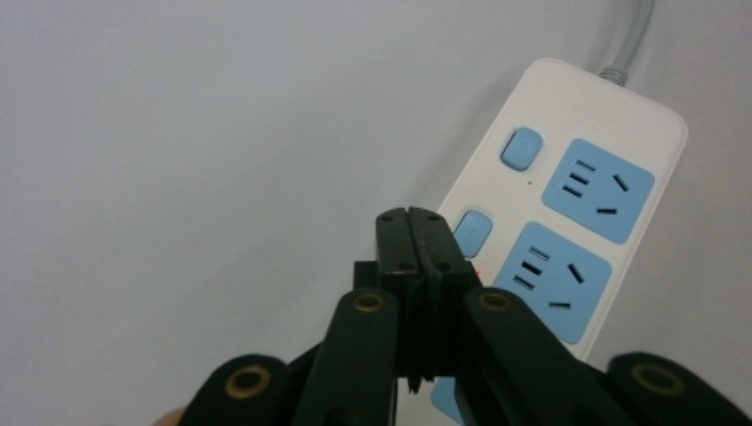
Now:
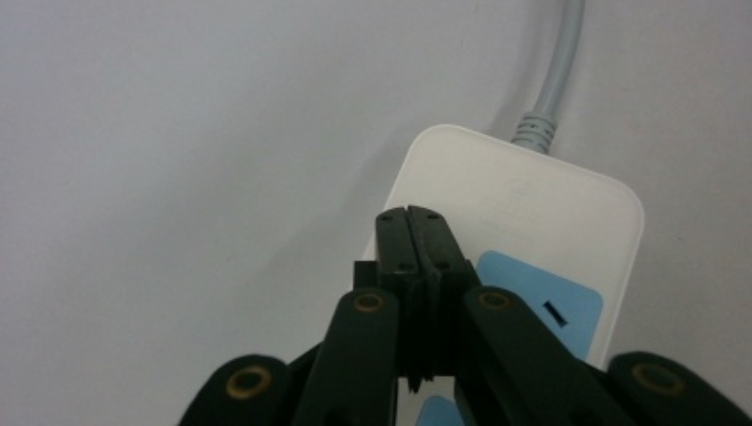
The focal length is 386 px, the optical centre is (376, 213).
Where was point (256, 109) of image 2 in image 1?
[394, 45]
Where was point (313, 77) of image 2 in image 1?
[439, 30]
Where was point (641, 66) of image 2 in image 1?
[687, 59]
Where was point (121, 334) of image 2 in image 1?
[271, 183]
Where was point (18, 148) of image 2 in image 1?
[204, 45]
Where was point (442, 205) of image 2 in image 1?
[546, 106]
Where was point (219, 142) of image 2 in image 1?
[363, 63]
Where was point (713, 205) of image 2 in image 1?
[733, 157]
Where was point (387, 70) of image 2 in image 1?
[496, 34]
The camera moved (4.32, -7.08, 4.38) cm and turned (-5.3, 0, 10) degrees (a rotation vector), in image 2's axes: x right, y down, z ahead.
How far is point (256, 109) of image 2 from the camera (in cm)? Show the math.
Same point in image 1: (394, 45)
Lens distortion: small
Corrected for the turn = (394, 45) rotated by (5.3, 0, -10) degrees = (361, 0)
Parallax in y = 0 − 109 = -109 px
Pixels from centre = 0 − 213 = -213 px
Depth = (focal length × move down − pixels from centre × move ahead) ÷ parallax = (386 × (-7.08) − (-213) × 4.38) ÷ (-109) = (-2732.88 − (-932.94)) ÷ (-109) = -1799.94 ÷ (-109) = 16.5 cm
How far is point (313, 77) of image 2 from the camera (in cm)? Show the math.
Same point in image 1: (439, 30)
Lens distortion: small
Corrected for the turn = (439, 30) rotated by (5.3, 0, -10) degrees = (405, -25)
Parallax in y = -25 − 77 = -102 px
Pixels from centre = -25 − 213 = -238 px
Depth = (focal length × move down − pixels from centre × move ahead) ÷ parallax = (386 × (-7.08) − (-238) × 4.38) ÷ (-102) = (-2732.88 − (-1042.44)) ÷ (-102) = -1690.44 ÷ (-102) = 16.6 cm
